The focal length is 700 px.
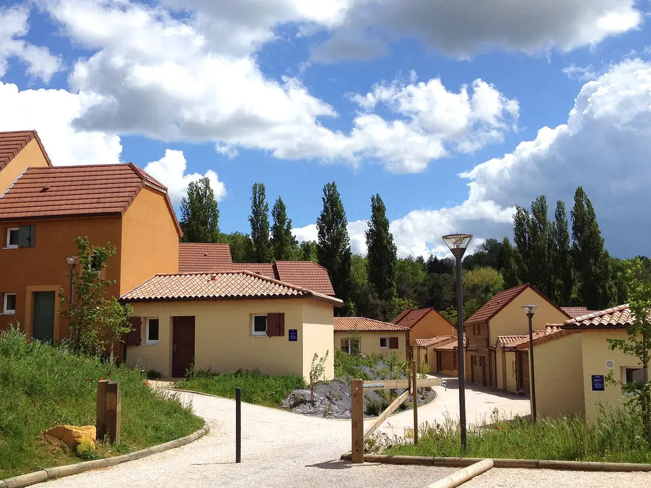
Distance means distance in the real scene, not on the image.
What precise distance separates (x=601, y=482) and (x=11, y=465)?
8.39 metres

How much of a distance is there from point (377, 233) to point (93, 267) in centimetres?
4328

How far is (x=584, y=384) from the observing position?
20979 millimetres

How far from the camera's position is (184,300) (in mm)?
25478

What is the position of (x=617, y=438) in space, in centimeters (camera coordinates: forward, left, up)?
(1199, -492, -329)

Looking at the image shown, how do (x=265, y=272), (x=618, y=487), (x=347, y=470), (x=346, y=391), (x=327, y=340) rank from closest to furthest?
1. (x=618, y=487)
2. (x=347, y=470)
3. (x=346, y=391)
4. (x=327, y=340)
5. (x=265, y=272)

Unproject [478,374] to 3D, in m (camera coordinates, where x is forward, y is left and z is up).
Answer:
(48.66, -10.56, -9.04)

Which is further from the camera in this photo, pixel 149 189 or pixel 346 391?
pixel 149 189

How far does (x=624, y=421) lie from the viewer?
12705mm

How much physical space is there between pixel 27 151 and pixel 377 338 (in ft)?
110

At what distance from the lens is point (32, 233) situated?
2685 cm

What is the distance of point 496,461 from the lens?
35.3 feet

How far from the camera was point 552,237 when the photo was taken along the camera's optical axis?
2452 inches

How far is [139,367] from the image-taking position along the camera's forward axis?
2541cm

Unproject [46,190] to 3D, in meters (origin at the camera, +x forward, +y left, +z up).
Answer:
(28.13, 11.41, 2.19)

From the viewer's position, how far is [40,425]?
12.1 metres

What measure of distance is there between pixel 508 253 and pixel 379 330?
60.6 feet

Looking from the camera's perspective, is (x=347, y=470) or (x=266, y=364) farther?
(x=266, y=364)

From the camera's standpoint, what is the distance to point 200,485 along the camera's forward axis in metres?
9.83

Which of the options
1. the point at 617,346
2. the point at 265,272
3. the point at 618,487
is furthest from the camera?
the point at 265,272

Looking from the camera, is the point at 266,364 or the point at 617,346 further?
the point at 266,364

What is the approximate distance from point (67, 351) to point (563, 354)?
57.1 ft

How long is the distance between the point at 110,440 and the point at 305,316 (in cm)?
1353
